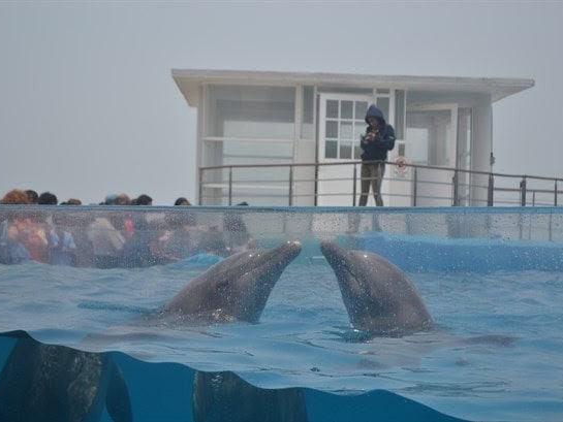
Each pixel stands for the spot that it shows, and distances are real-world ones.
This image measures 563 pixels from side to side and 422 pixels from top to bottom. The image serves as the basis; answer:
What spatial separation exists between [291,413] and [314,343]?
670mm

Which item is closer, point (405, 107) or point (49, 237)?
point (49, 237)

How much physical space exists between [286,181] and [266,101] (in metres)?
2.99

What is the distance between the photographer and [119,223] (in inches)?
190

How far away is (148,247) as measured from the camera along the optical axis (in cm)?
482

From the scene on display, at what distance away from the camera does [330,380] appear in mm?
3583

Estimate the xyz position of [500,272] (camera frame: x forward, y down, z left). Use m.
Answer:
(4.64, 0.31, -1.10)

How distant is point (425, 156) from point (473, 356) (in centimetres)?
1450

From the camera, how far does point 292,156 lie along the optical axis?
1763 cm

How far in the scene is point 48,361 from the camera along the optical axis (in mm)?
4212

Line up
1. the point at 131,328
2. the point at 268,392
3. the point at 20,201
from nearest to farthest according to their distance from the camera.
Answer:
the point at 268,392, the point at 131,328, the point at 20,201

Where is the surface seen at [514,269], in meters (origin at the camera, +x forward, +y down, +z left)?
(4.68, 0.30, -1.18)

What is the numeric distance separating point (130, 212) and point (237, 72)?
12540 millimetres

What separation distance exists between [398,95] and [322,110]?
61.8 inches

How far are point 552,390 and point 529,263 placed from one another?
4.06 feet

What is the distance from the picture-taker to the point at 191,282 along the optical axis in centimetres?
476

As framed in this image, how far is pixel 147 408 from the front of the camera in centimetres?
382

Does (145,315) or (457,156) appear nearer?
(145,315)

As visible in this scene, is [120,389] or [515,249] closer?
[120,389]

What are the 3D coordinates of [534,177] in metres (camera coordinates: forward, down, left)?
(14.93, -0.53, -4.09)

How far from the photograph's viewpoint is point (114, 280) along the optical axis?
4877mm

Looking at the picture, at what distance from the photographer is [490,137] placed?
1864 centimetres

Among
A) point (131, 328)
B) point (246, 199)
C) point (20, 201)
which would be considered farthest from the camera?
point (246, 199)
